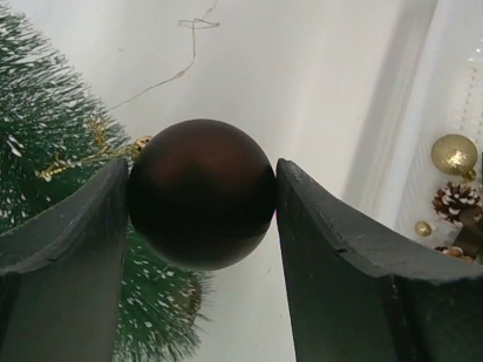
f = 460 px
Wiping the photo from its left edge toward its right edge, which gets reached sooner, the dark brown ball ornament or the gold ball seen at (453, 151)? the dark brown ball ornament
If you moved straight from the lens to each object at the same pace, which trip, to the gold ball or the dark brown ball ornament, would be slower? the gold ball
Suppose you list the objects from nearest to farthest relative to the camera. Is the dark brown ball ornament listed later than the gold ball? no
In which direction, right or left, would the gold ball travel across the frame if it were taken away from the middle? right
